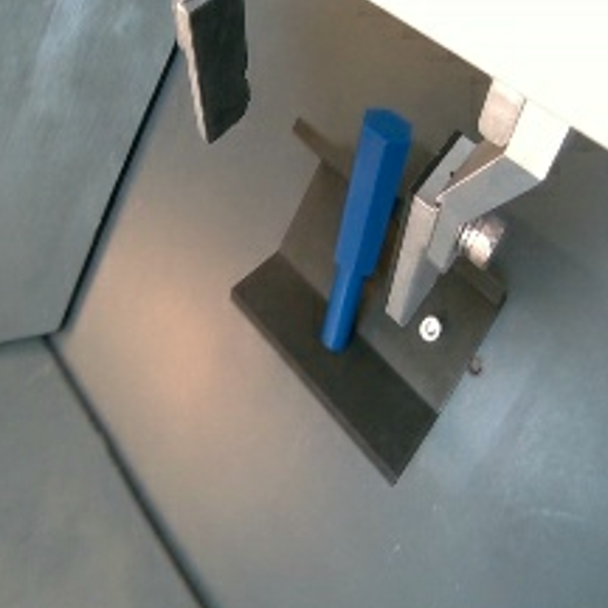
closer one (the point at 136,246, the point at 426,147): point at 426,147
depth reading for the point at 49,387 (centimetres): 35
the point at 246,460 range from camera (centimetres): 29
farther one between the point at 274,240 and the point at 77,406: point at 77,406
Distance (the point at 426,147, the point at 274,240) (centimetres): 10
